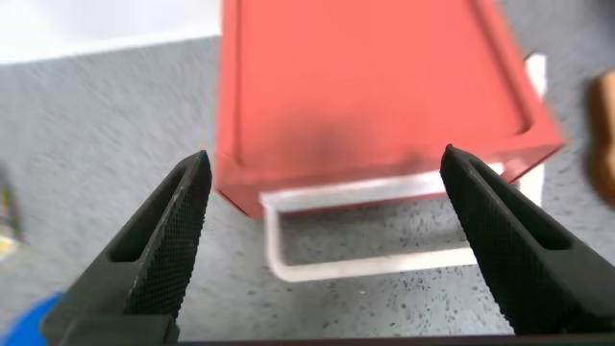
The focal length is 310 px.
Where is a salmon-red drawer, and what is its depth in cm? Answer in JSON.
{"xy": [375, 96], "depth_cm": 20.0}
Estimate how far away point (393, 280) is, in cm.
22.2
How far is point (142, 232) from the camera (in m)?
0.081
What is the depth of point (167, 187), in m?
0.094
